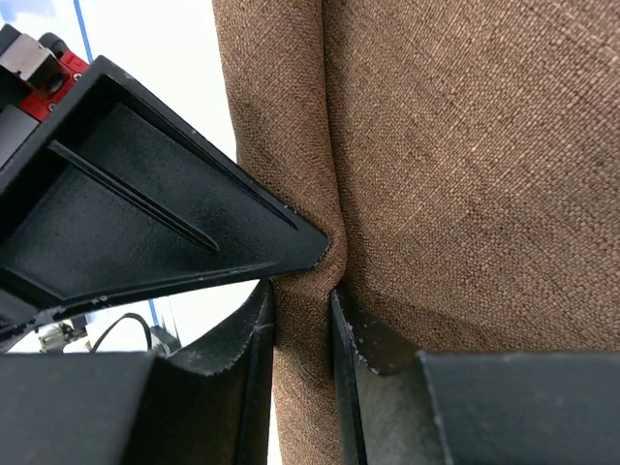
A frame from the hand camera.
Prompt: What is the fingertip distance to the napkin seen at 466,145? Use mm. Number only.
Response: 79

